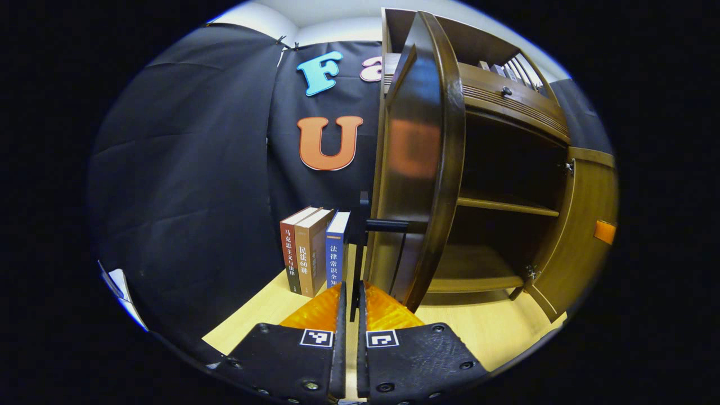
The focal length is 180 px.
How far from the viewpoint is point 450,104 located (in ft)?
0.232

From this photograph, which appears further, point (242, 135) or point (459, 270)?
point (242, 135)

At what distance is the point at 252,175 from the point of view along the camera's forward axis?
0.673 meters

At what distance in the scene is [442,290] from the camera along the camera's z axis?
0.398 metres

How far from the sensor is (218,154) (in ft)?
1.667

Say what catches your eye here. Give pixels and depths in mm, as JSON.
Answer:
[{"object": "pale wooden floor", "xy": [270, 306], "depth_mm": 379}]

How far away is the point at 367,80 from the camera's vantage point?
69.7cm

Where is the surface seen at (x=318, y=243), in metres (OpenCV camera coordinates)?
(-0.106, 0.113, 0.447)

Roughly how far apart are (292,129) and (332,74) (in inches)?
15.78

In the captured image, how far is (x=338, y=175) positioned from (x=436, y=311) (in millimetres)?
732

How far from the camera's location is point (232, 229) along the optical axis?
0.622 m

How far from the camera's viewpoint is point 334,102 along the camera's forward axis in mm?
732

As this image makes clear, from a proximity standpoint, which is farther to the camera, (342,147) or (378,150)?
(342,147)

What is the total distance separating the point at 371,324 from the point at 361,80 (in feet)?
3.248

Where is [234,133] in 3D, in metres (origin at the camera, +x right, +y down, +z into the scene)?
(-0.500, -0.328, 0.542)

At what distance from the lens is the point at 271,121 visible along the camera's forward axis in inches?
27.89

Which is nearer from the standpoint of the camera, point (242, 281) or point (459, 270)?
point (459, 270)

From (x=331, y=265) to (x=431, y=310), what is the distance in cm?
34.2
